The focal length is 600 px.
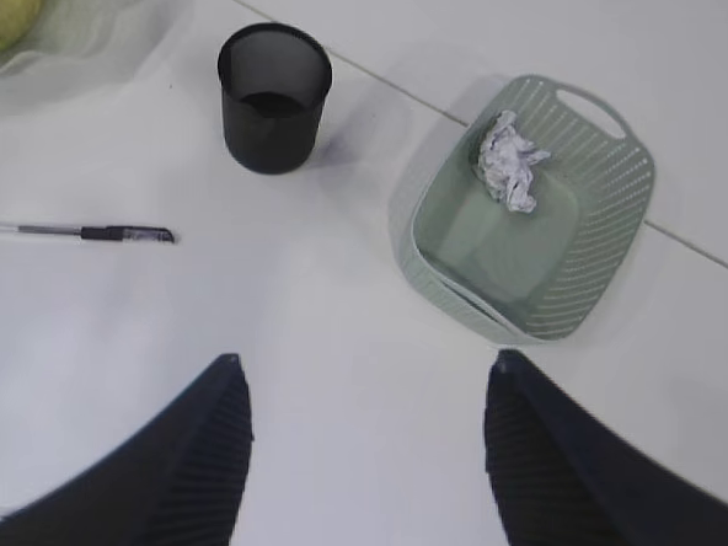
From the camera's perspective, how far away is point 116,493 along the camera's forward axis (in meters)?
0.073

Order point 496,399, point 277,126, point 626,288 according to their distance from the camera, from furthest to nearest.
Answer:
point 626,288 → point 277,126 → point 496,399

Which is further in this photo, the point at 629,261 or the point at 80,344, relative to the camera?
the point at 629,261

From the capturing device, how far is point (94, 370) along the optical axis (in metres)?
0.455

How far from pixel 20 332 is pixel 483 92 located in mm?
454

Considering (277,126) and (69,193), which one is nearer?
(277,126)

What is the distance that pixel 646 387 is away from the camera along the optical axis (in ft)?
1.751

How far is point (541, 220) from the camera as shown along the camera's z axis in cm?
56.0

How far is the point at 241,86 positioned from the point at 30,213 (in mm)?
195

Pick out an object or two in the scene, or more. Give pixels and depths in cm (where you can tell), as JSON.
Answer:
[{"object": "pale green woven basket", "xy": [530, 217], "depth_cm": 55.9}, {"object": "black mesh pen holder", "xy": [274, 95]}]

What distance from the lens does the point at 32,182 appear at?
485mm

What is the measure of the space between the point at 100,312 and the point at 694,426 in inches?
19.76

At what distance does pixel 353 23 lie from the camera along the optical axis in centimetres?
58.5

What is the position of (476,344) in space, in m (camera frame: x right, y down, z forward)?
(0.096, 0.061, 0.516)

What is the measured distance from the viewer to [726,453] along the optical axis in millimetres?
531

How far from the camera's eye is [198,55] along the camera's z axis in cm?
54.4

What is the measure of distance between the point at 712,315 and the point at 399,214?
0.309 metres

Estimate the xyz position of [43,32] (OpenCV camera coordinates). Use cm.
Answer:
(-27.8, -20.9, 52.2)
